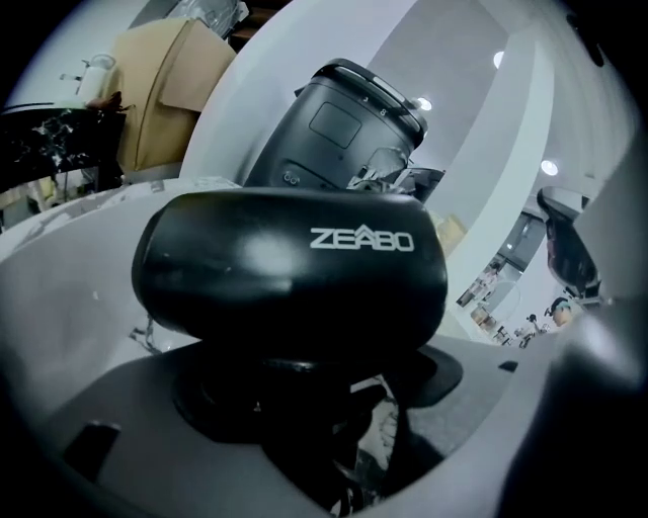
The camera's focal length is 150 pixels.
[INFO] closer to camera (the surface at (x=366, y=142) vs the fat barrel near (x=289, y=263)): The fat barrel near (x=289, y=263)
[INFO] depth reading for the surface at (x=419, y=257): 0.069 m
[INFO] closer to camera (the surface at (x=255, y=281) vs the surface at (x=442, y=186)): The surface at (x=255, y=281)
[INFO] greater camera distance (the surface at (x=430, y=261), the surface at (x=429, y=197)): The surface at (x=429, y=197)
[INFO] sensor-to-surface at (x=463, y=280) distance: 0.372 m
[INFO] the fat barrel near (x=289, y=263) to the surface at (x=255, y=281) dist: 0.017 m
